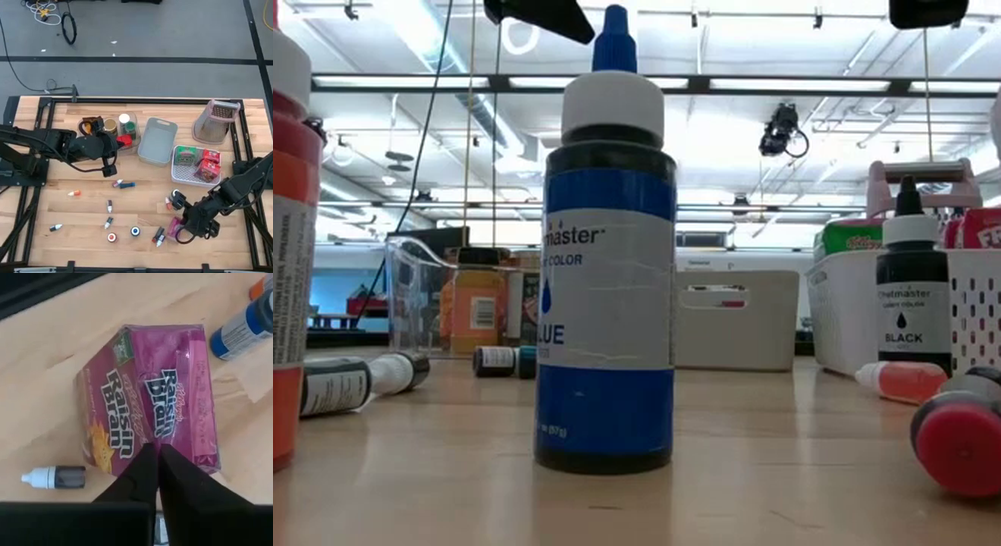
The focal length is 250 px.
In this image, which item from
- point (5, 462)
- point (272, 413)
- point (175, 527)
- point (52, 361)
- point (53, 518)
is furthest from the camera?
point (272, 413)

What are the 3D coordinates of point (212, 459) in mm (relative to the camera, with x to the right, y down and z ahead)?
(37, 25, 120)

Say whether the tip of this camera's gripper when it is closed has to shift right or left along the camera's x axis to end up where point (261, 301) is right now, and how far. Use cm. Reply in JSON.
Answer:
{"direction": "right", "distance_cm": 8.7}

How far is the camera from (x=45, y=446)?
0.208 meters

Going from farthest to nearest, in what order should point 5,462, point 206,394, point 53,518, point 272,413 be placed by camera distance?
point 272,413 > point 5,462 > point 206,394 > point 53,518

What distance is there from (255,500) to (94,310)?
0.818 feet

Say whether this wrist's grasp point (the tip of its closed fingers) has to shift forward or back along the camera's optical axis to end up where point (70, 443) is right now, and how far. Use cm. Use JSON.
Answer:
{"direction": "forward", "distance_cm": 10.5}

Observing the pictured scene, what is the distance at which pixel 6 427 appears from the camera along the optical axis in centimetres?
20.3

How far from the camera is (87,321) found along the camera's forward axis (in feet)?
0.769

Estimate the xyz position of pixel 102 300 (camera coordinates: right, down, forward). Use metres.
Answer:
(-0.033, -0.107, 0.241)

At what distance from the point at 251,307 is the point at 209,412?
13.2cm

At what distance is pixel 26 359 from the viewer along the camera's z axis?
0.215 meters

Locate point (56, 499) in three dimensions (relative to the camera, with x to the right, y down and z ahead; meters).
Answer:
(-0.067, 0.075, 0.204)

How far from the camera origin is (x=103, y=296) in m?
0.242

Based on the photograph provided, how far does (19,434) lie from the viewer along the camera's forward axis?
20.5cm

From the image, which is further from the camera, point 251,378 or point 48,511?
point 251,378

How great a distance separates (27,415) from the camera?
20.9 cm

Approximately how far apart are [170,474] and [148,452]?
0.060 ft

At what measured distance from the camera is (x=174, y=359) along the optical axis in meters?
0.116

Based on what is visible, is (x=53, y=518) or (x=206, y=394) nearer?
(x=53, y=518)

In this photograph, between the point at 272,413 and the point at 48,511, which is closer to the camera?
the point at 48,511

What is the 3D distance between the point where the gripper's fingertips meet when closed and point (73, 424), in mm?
127

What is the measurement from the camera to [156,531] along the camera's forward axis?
0.203 m

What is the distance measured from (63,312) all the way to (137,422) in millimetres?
167

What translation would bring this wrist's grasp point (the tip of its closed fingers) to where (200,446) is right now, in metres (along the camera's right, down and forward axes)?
(0.019, -0.002, 0.008)

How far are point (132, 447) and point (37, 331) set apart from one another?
16.1 cm
